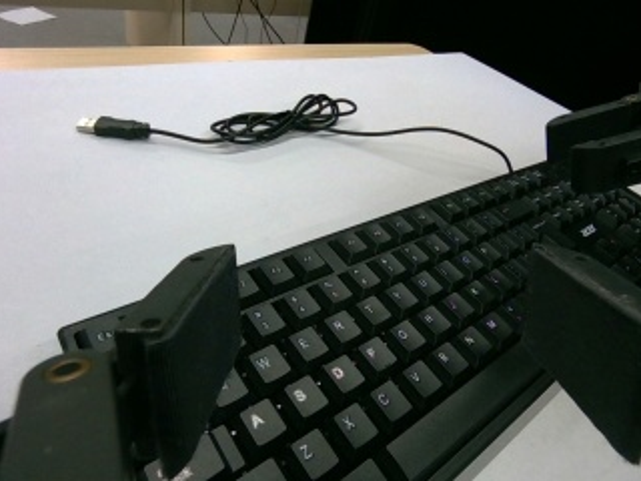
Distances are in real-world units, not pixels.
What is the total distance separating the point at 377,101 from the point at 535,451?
1.169 feet

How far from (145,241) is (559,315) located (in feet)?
0.693

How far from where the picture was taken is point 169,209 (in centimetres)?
26.3

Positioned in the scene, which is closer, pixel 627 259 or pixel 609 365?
pixel 609 365

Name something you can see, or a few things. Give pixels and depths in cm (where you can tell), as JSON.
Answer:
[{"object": "keys", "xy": [379, 301], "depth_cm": 21.5}, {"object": "coiled cable", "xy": [275, 121]}]

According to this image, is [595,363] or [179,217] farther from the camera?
[179,217]

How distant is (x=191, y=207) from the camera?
0.877 ft

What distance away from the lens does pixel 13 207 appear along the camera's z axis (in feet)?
0.790

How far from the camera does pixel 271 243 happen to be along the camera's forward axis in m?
0.257

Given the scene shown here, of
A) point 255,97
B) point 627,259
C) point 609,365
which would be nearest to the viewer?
point 609,365

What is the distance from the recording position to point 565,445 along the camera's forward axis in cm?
19.1

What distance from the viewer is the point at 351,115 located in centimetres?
41.0

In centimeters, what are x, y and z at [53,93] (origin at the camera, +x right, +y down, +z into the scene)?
(-20.0, -11.1, 33.7)

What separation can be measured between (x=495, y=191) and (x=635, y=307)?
25.6cm

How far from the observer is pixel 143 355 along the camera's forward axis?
6.8 centimetres

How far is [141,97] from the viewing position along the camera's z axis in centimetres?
35.9

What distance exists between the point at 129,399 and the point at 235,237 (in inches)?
7.47

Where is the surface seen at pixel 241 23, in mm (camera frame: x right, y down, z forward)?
(-348, -964, 1944)
